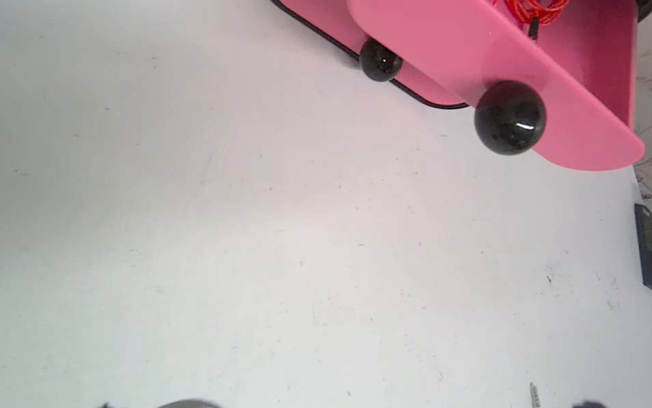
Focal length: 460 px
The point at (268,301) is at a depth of 267 millimetres.
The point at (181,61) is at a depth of 265 millimetres.
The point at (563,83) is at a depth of 187 millimetres.
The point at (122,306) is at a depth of 225 millimetres.
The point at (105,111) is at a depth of 238 millimetres.
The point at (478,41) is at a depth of 178 millimetres.
